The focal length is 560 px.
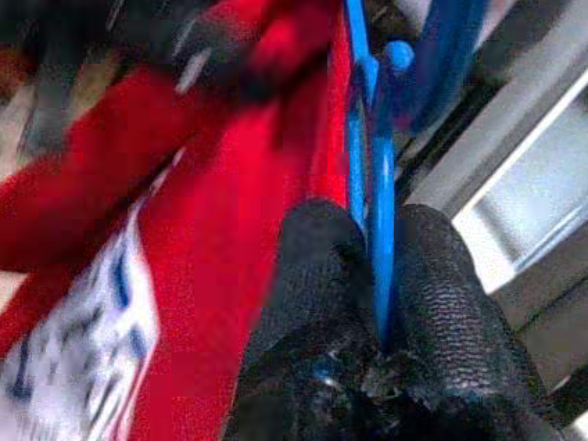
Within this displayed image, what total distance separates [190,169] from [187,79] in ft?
0.139

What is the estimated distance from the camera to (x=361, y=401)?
0.059m

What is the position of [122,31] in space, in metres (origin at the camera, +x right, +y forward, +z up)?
(-0.063, 0.208, 0.070)

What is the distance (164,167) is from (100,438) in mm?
125

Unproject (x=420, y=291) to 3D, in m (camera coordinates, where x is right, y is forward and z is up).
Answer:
(0.016, 0.068, -0.009)

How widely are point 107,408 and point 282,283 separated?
0.220 meters

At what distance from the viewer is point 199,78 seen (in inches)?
9.01

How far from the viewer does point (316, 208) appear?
0.278ft

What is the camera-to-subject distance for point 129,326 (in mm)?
261

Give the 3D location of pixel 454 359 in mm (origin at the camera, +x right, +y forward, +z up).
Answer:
(17, 60, -15)

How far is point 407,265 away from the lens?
74 mm

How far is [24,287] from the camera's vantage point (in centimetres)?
36.2

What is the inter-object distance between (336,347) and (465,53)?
3.5cm

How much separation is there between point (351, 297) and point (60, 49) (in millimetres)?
186

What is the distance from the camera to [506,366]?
61 mm

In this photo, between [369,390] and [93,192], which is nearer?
[369,390]

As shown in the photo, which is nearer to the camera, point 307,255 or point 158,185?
point 307,255

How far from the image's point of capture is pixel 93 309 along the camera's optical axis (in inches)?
11.15

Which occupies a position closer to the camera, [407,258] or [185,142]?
[407,258]

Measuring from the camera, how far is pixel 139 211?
27.9 centimetres

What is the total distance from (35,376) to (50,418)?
0.090 feet
